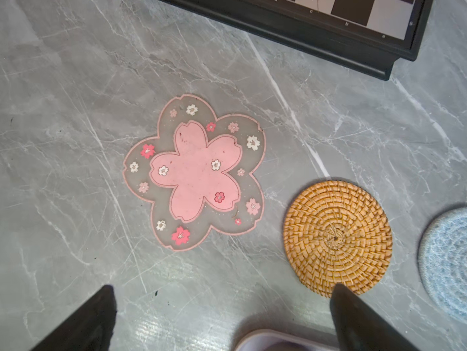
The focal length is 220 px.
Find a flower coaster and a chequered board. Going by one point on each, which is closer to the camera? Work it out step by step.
Flower coaster: pixel (188, 168), depth ≈ 23.7 cm
Chequered board: pixel (373, 1), depth ≈ 21.2 cm
Depths: 21.2 < 23.7
Closer: chequered board
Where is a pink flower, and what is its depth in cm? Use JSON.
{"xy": [252, 205], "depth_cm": 23.2}
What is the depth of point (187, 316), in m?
0.223
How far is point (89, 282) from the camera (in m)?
0.229
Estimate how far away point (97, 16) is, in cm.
26.0
